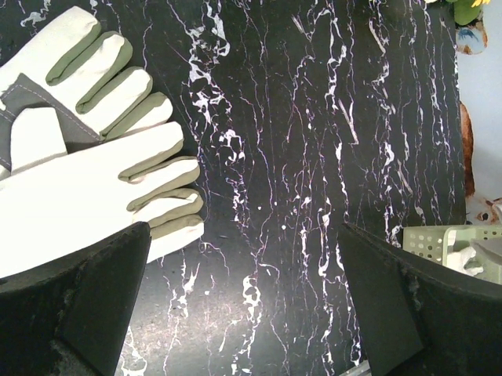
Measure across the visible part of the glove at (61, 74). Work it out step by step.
True size ≈ 11.5 cm
Endpoints: (45, 27), (87, 147)
Size in the image = √((87 - 45)² + (147 - 27)²) = 127 px
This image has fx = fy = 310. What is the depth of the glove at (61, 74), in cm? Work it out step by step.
Distance from the camera = focal length × true size / size in the image = 310 × 11.5 / 127 = 28.1 cm
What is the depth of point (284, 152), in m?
0.432
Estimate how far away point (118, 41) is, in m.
0.308
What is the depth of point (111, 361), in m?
0.109
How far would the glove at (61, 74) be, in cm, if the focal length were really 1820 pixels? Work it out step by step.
Distance from the camera = focal length × true size / size in the image = 1820 × 11.5 / 127 = 164.8 cm
